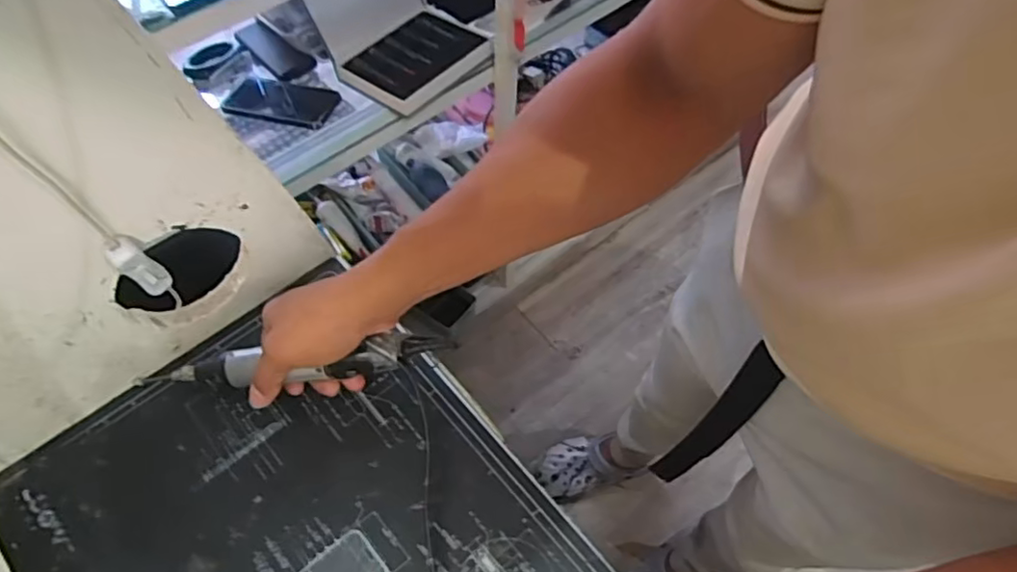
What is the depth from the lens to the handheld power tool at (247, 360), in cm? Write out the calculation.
Edge pixels: (147, 384), (450, 335)
Physical size parallel to the image plane ≈ 24.7 cm
Size in the image = √((450 - 147)² + (384 - 335)²) = 307 px
Focal length ≈ 610 px
Depth = focal length · physical size / size in the image = 610 · 24.7 / 307 = 49.1 cm
